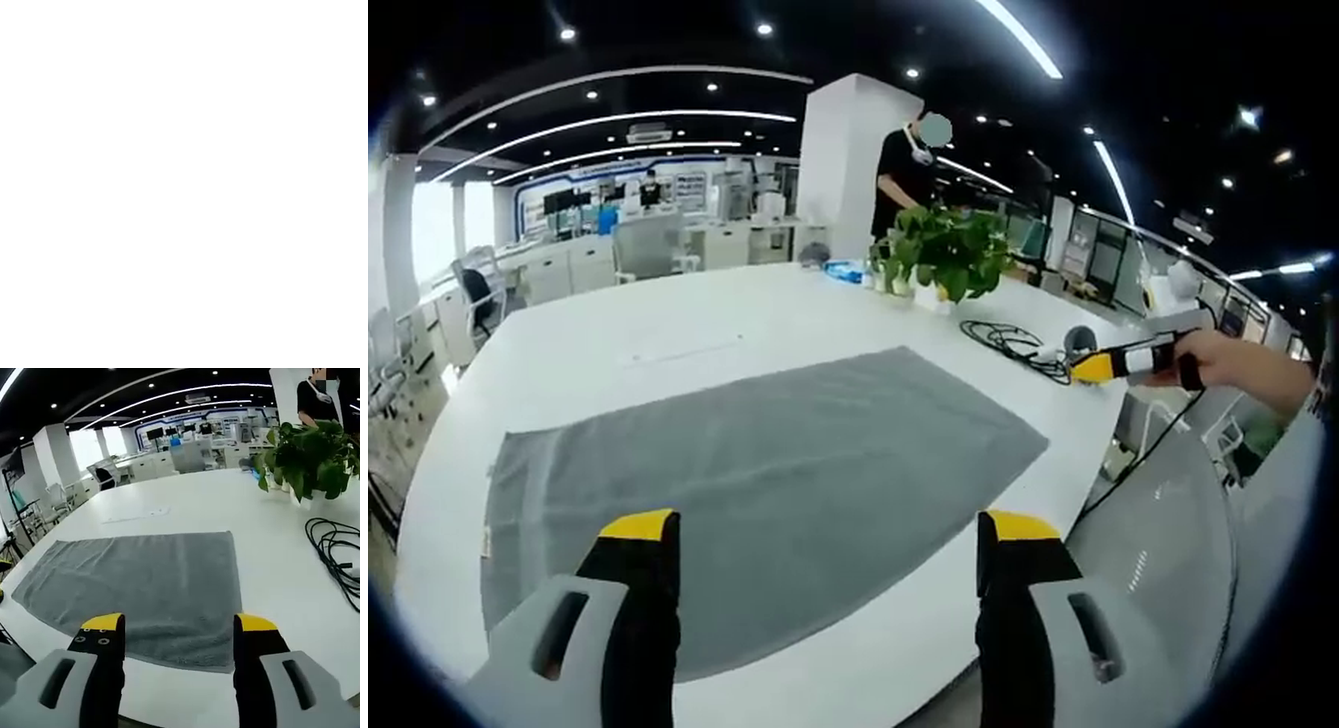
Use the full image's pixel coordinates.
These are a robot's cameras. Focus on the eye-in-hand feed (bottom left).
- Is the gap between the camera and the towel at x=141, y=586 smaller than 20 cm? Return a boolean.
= false
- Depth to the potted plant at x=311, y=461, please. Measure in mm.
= 297
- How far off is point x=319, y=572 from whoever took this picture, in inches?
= 10.3
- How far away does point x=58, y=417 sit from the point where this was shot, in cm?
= 263.8
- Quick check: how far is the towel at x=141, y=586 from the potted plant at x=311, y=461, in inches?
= 20.5
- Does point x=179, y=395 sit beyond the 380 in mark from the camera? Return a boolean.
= false
